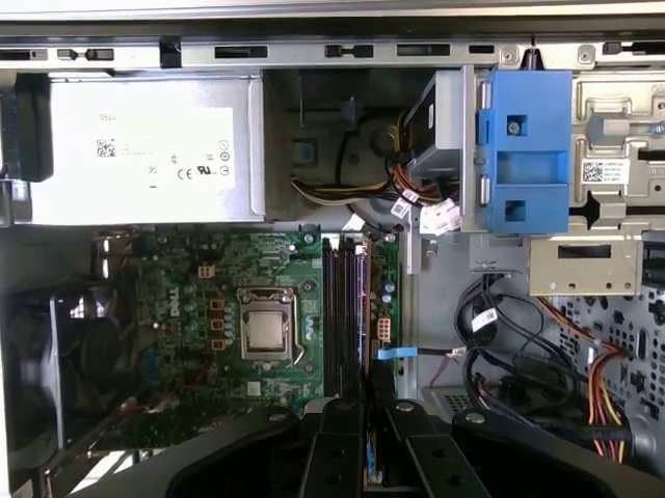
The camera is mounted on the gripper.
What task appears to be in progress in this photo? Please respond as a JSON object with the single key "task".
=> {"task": "working on the internal components of an open desktop computer with a robotic or hand-held gripper"}
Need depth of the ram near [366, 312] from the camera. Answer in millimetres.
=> 357 mm
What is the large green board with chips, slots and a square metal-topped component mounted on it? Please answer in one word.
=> Motherboard
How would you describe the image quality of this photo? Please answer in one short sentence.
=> The image is somewhat soft and grainy, so fine details such as the small label text are difficult to read.
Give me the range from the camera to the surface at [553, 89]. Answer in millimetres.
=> 204 mm
